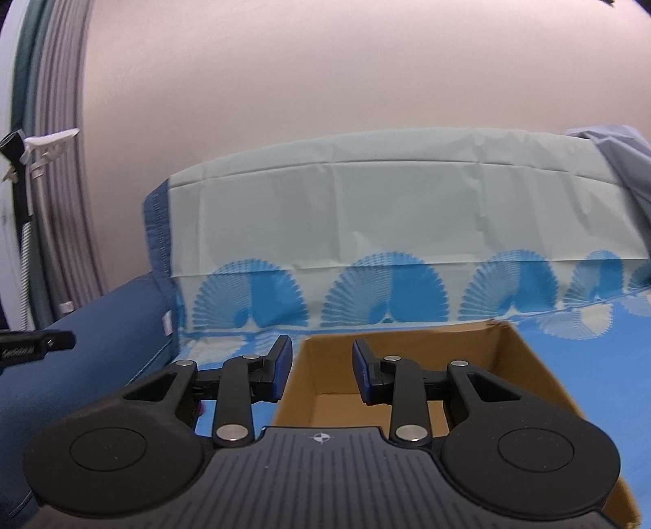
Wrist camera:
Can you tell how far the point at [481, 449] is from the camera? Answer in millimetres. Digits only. 47
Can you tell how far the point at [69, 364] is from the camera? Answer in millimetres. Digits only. 352
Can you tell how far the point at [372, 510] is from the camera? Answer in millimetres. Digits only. 36
